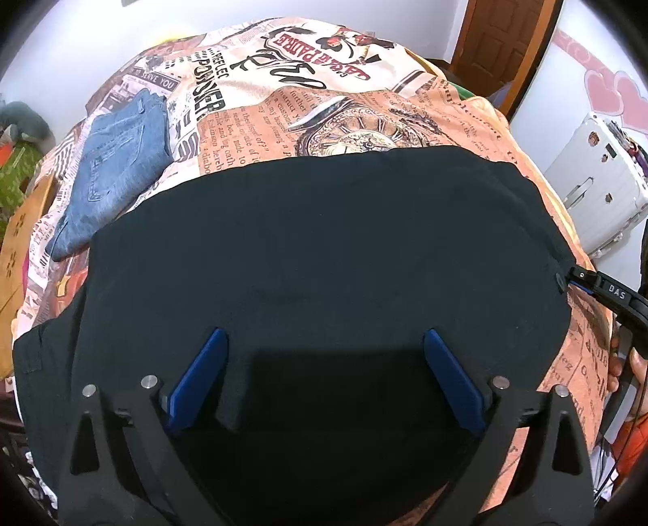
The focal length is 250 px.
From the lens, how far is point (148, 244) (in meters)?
0.136

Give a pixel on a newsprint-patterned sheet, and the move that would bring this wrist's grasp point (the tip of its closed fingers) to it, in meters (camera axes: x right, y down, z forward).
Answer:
(251, 134), offset (-0.077, -0.167, 0.097)

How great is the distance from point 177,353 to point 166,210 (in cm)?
10.1

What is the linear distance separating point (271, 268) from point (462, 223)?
13.1 centimetres

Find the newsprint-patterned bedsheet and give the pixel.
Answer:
[242, 101]

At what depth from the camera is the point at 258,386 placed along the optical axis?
0.336ft

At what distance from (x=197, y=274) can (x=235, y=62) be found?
0.485 m

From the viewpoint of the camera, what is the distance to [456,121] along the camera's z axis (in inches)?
11.00

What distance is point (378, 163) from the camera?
176 mm

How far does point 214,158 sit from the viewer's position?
7.92 inches

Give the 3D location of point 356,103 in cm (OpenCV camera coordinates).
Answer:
(3.4, -17.4, 23.4)

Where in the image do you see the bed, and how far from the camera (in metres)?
(465,117), 0.283 metres

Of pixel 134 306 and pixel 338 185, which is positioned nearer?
pixel 134 306

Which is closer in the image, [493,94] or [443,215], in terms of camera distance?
[443,215]

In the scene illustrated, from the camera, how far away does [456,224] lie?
6.08 inches

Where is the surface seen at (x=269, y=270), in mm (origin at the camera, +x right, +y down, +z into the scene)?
(-29, 5, 129)

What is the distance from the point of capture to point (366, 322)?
120 millimetres

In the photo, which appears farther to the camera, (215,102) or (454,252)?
(215,102)

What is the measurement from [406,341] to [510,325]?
7.6 centimetres

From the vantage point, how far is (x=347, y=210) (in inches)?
5.93
